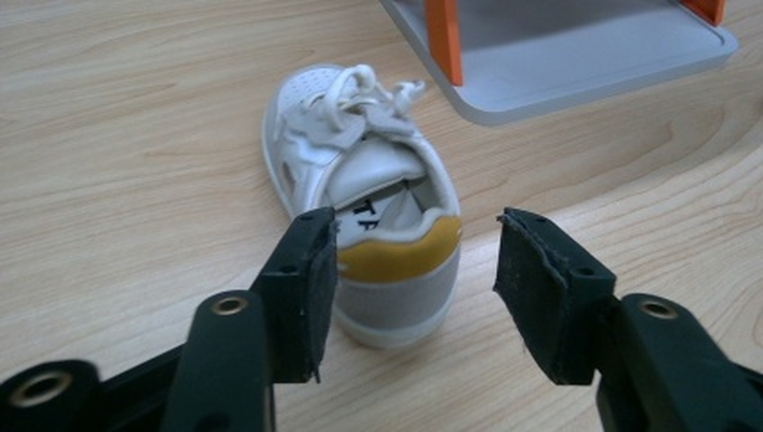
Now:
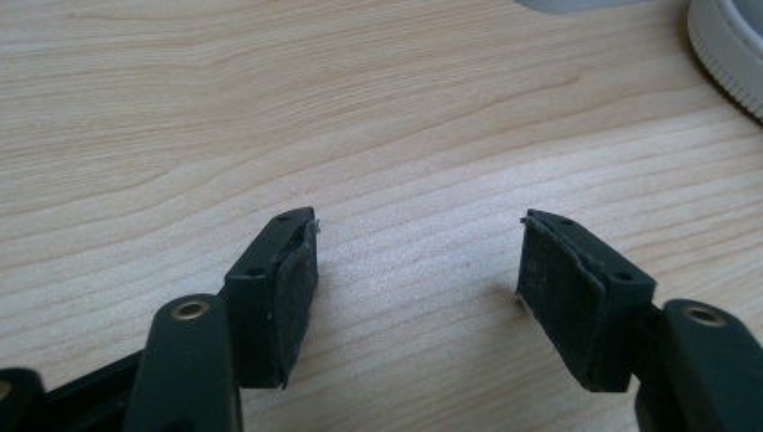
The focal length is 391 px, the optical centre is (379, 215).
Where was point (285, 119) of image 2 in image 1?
hidden
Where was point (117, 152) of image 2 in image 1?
[203, 262]
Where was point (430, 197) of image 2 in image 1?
hidden
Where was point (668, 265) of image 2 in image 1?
hidden
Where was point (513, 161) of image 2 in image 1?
[463, 249]
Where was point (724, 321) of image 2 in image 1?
on the gripper
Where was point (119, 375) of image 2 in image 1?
on the gripper
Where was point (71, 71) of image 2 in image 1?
[157, 201]
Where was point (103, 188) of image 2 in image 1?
[199, 290]
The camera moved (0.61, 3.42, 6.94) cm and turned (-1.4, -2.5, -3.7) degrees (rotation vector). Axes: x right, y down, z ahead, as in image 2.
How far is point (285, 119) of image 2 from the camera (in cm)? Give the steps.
In image 1: hidden, so can't triangulate
Depth ≈ 13.8 cm
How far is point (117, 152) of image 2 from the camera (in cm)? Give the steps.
In image 1: (203, 262)
Lens distortion: small
Corrected for the turn = (203, 262) rotated by (1.4, 2.5, 3.7) degrees = (221, 241)
Parallax in x = 221 - 117 = 104 px
Pixels from centre = 221 - 379 = -158 px
Depth = (focal length * move right - pixels from centre * move ahead) / parallax = (391 * 0.61 - (-158) * 6.94) / 104 = (238.51 - (-1096.52)) / 104 = 1335.03 / 104 = 12.8 cm
